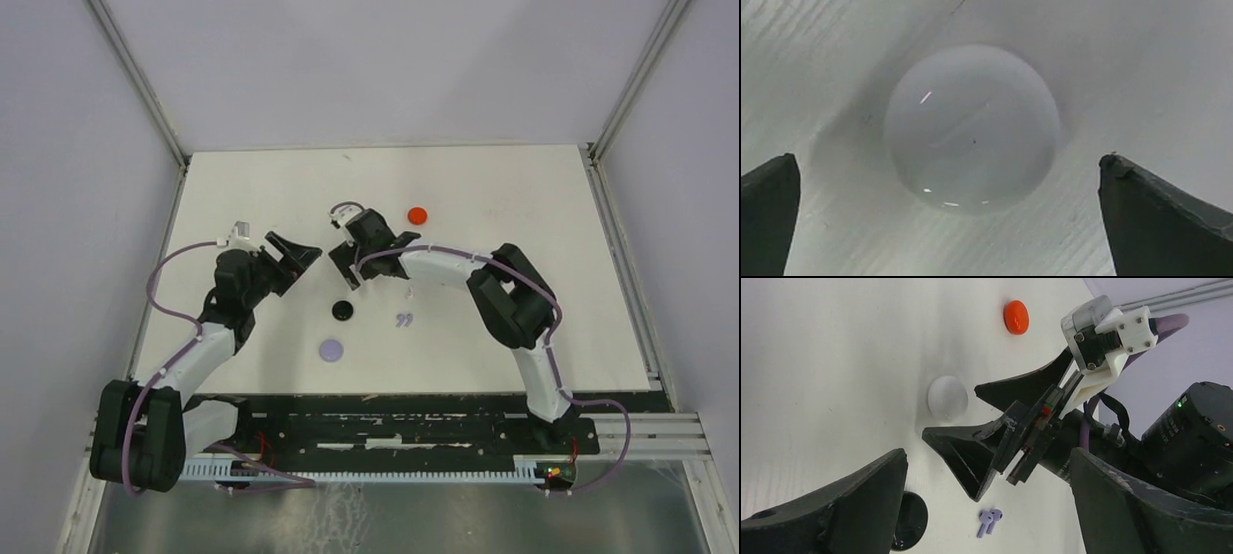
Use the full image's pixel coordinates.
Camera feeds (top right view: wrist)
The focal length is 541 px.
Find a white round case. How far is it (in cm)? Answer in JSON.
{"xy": [974, 128], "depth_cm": 16.4}
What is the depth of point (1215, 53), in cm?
16.3
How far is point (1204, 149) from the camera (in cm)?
16.9
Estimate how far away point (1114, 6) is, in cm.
15.9
